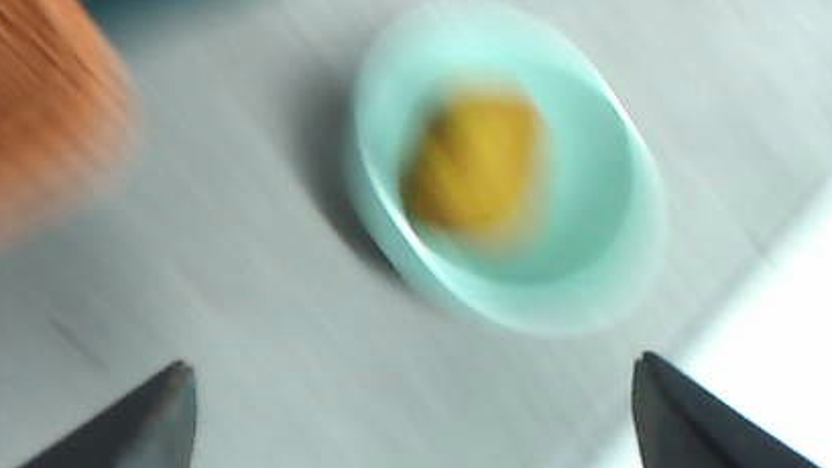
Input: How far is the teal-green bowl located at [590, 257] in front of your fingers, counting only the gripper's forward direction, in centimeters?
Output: 21.7
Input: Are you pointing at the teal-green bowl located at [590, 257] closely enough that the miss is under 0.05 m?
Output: No.
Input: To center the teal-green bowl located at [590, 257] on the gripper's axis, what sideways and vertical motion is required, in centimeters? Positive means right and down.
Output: [6.6, 8.9]
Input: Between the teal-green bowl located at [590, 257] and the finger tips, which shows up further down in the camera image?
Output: The finger tips.
